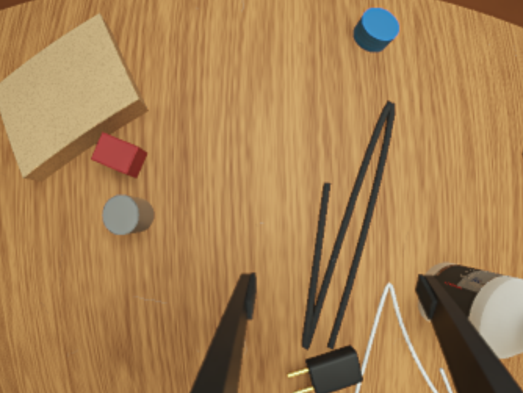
What is the fingertip distance to the spot at pixel (396, 94)?
[A] 8.8in
[B] 5.1in
[A] 8.8in
Say whether the block at (119, 155) is less than 11in from the pincer tips.
[A] Yes
[B] No
[A] Yes
Can you tell me the distance from the gripper's fingers to the cylinder at (376, 30)?
[A] 36.6in
[B] 18.4in
[C] 73.1in
[D] 9.2in
[D] 9.2in
Distance of the plug at (331, 371) from the lens?
[A] 11.4in
[B] 77.0in
[C] 21.6in
[D] 40.8in
[A] 11.4in
